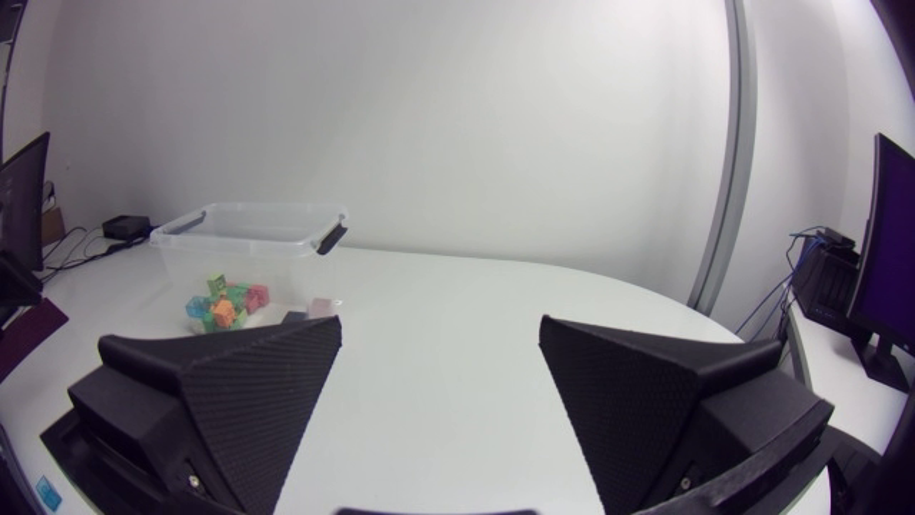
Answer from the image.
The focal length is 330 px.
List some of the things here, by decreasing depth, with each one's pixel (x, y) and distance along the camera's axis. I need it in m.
- colorful toy block: [223, 314], 0.380 m
- colorful toy block: [198, 306], 0.378 m
- colorful toy block: [216, 282], 0.357 m
- clear plastic storage box: [266, 259], 0.341 m

